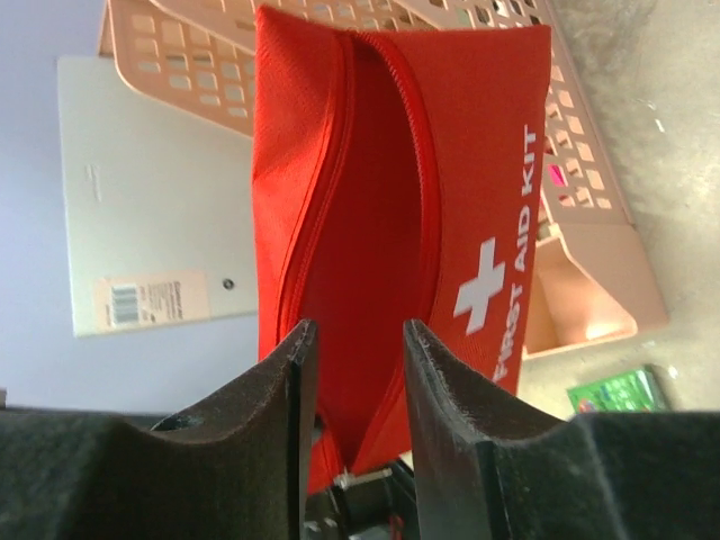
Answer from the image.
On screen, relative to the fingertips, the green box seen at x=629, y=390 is lower.
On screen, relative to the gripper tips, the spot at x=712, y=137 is higher.
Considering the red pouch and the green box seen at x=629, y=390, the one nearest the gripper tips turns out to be the red pouch.
